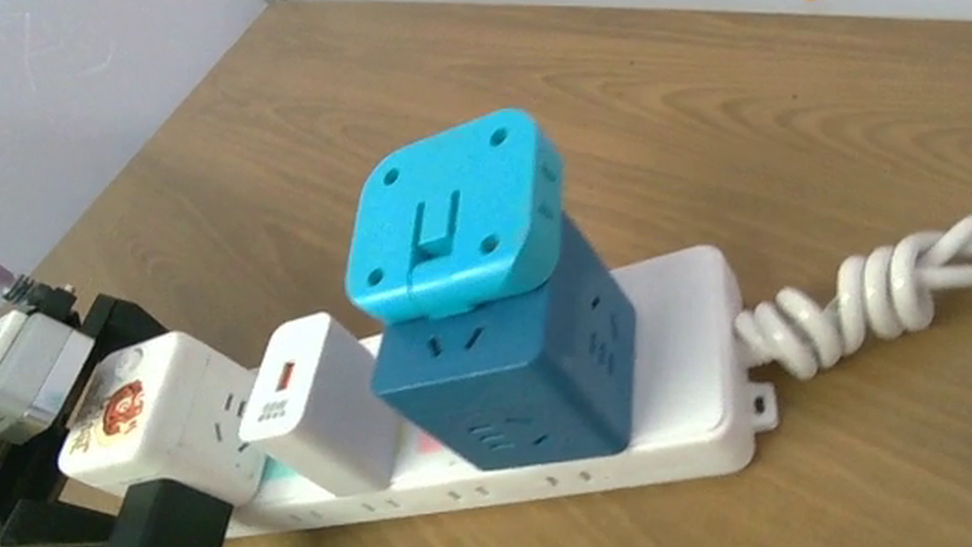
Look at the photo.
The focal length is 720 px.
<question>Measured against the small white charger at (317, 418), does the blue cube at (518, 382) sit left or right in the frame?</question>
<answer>right</answer>
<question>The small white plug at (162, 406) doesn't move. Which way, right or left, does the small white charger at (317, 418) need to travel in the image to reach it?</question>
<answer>left</answer>
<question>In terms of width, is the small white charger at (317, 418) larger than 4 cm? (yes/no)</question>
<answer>Yes</answer>
